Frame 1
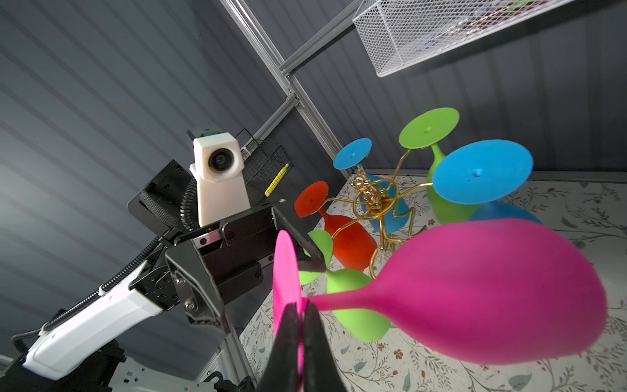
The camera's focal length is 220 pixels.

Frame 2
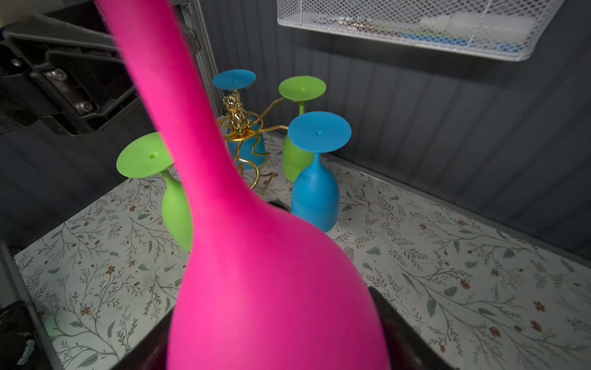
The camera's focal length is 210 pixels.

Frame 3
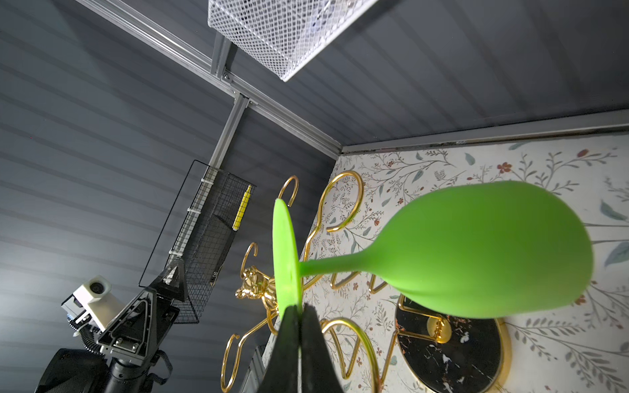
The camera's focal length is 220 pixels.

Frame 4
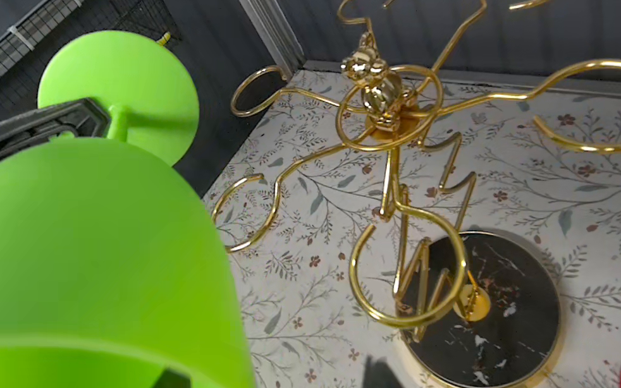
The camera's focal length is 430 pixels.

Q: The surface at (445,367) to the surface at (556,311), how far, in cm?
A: 11.2 centimetres
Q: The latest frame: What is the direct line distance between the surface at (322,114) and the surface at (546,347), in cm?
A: 47.2 centimetres
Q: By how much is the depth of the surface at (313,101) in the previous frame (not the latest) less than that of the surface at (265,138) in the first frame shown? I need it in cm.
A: 14.6 centimetres
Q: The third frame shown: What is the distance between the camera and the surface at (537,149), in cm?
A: 35.1 centimetres
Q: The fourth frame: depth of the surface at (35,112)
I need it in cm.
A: 18.4 centimetres
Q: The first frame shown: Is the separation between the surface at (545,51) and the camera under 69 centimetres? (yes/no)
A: yes
